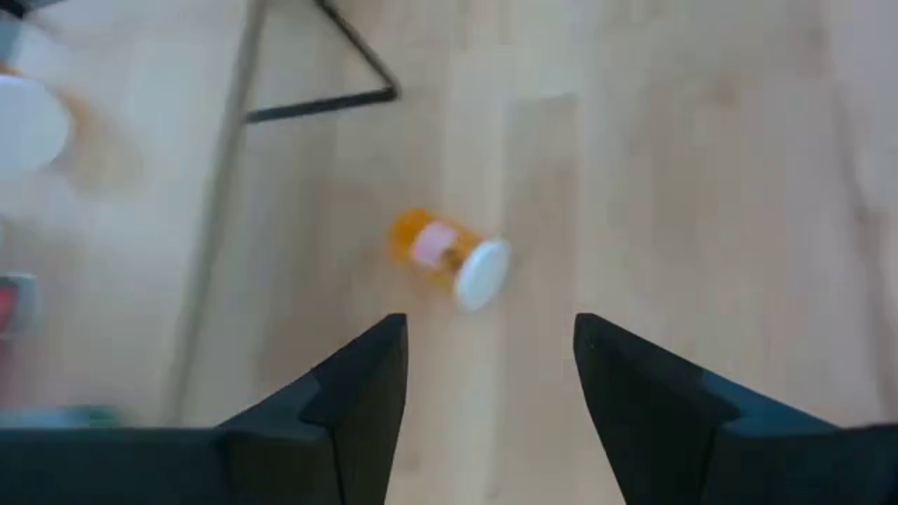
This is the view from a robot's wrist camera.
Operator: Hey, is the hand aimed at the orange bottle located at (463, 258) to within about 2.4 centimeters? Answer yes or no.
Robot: no
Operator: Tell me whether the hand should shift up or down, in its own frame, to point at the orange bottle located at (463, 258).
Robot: down
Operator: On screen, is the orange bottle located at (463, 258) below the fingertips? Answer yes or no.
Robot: no
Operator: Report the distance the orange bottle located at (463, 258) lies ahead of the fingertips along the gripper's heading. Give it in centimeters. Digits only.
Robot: 14.7
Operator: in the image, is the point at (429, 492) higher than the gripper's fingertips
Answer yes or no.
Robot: no
